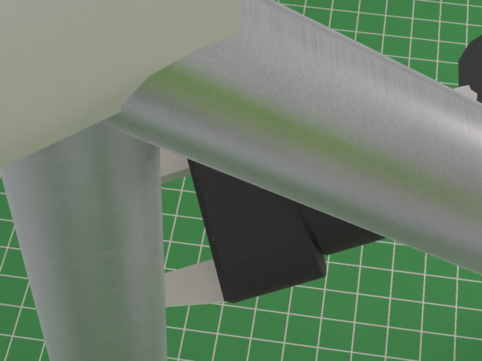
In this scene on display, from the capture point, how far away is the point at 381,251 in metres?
1.012

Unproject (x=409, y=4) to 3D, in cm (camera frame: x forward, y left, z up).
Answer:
(120.4, -18.7, 19.6)

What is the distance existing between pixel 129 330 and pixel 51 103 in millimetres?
146

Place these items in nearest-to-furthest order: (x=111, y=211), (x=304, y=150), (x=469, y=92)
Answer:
(x=304, y=150)
(x=111, y=211)
(x=469, y=92)

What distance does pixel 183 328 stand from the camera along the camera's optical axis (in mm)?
963

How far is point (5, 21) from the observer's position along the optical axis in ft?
0.733

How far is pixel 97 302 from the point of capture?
0.340 meters

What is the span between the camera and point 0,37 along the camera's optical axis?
22.4cm

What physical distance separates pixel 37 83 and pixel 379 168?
93 millimetres

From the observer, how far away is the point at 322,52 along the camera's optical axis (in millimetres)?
269

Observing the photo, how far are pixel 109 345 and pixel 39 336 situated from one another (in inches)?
23.98

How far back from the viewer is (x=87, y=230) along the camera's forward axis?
0.302 meters

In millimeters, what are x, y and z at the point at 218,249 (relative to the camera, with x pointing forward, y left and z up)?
(516, 11, -33)

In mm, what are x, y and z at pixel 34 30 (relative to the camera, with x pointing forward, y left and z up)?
(226, 43, 31)

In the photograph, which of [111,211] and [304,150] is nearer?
[304,150]

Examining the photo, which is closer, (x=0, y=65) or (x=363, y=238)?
(x=0, y=65)

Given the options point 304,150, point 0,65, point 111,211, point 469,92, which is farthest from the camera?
point 469,92

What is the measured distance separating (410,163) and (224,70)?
2.31 inches

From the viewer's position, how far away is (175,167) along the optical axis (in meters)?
0.545

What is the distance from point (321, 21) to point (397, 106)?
925 millimetres

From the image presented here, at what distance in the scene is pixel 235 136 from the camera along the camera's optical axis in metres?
0.262

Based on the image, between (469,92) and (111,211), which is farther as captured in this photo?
(469,92)

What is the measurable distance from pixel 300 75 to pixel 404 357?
0.720m
